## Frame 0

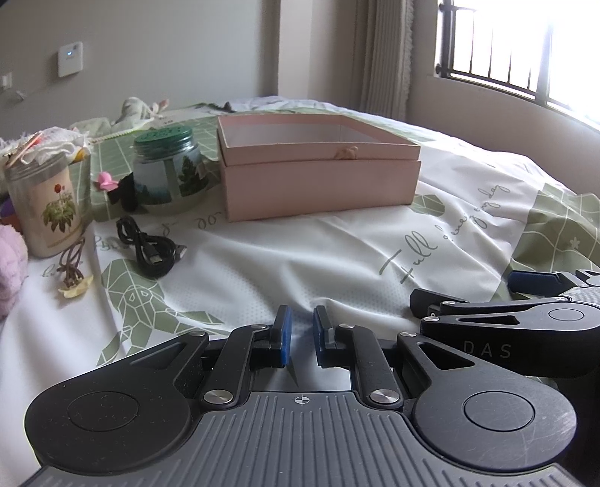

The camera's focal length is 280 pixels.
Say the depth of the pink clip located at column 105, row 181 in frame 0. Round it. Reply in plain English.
Roughly 31 centimetres.
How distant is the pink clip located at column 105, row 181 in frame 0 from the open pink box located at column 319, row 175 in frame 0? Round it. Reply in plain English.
About 29 centimetres.
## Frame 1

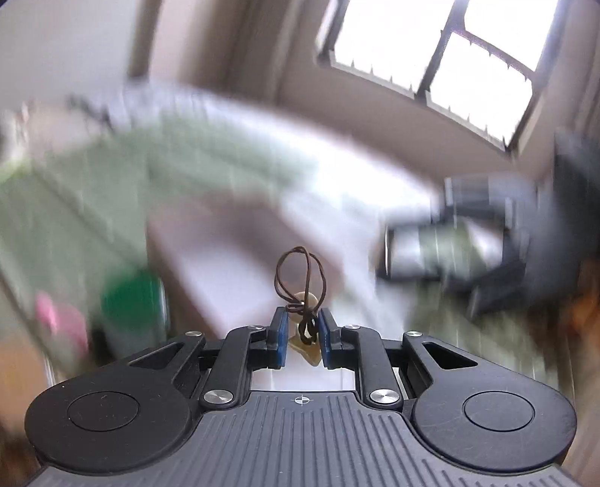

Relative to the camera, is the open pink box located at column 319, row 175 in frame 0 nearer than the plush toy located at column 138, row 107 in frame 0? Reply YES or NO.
YES
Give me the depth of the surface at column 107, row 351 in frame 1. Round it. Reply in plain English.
Roughly 23 centimetres from the viewpoint.
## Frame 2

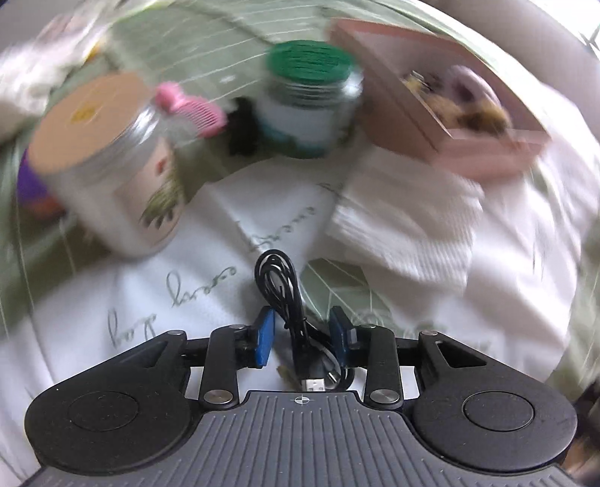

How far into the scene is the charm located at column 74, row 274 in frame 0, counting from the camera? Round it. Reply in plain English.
Estimated at 17 centimetres.
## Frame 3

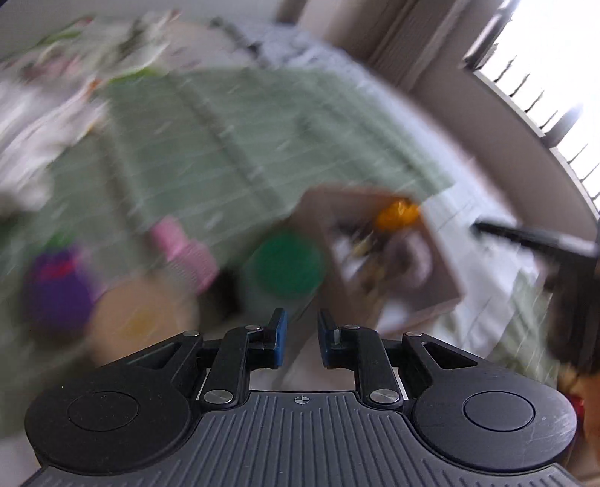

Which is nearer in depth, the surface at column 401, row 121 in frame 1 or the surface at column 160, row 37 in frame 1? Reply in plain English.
The surface at column 160, row 37 in frame 1 is closest.
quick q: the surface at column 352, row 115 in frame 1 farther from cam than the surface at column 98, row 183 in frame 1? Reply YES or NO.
YES
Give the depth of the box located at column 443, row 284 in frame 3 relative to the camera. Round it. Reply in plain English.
The camera is 38 centimetres from the box located at column 443, row 284 in frame 3.
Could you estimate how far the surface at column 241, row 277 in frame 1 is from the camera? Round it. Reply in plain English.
Approximately 39 centimetres.
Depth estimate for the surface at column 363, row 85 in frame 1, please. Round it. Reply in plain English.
About 145 centimetres from the camera.
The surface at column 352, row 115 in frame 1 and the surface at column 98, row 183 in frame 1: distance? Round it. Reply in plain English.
Close to 147 centimetres.
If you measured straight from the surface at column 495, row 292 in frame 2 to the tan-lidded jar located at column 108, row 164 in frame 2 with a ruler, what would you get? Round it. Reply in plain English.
My estimate is 27 centimetres.
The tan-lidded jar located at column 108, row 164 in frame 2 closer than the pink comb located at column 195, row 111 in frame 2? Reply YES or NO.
YES
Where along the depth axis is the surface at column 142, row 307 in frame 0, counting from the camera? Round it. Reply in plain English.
16 centimetres.
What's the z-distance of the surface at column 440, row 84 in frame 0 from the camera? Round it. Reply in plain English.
That's 136 centimetres.
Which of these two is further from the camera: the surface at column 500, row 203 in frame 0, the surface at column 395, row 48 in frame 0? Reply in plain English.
The more distant is the surface at column 395, row 48 in frame 0.
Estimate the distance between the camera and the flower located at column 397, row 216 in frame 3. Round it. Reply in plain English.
Its depth is about 42 centimetres.
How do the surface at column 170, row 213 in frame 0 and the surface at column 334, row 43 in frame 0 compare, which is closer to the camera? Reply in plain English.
The surface at column 170, row 213 in frame 0 is closer.
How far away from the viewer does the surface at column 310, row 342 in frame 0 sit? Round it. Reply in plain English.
Depth: 14 centimetres.
